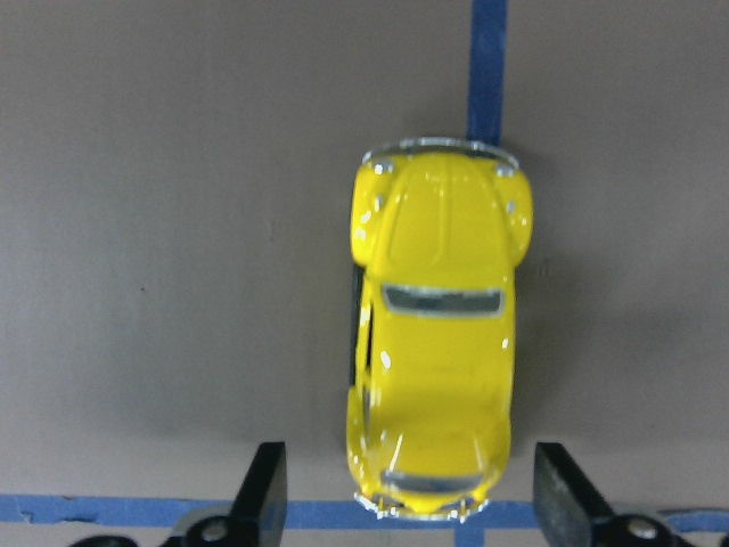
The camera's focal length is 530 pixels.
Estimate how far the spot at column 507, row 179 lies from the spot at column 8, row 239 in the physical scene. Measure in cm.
about 14.8 cm
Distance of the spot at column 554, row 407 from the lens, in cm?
about 16.9 cm
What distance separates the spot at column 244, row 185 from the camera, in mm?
about 158 mm
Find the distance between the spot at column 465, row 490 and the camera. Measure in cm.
about 13.2 cm
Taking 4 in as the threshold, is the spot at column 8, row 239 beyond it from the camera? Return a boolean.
true
